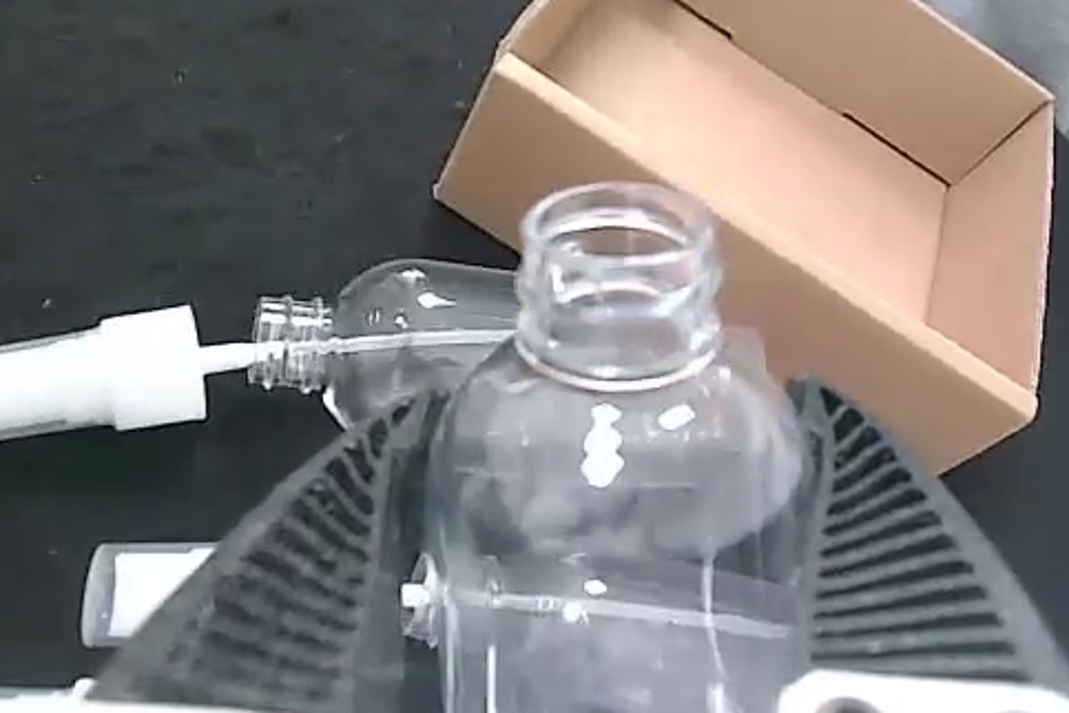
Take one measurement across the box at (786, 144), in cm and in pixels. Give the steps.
True size ≈ 15.6 cm
Opposite edges: (527, 6), (1046, 283)
Size in pixels = √((1046 − 527)² + (283 − 6)²) = 588 px
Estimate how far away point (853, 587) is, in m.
0.092
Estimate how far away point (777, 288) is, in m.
0.237
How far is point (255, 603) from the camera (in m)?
0.092
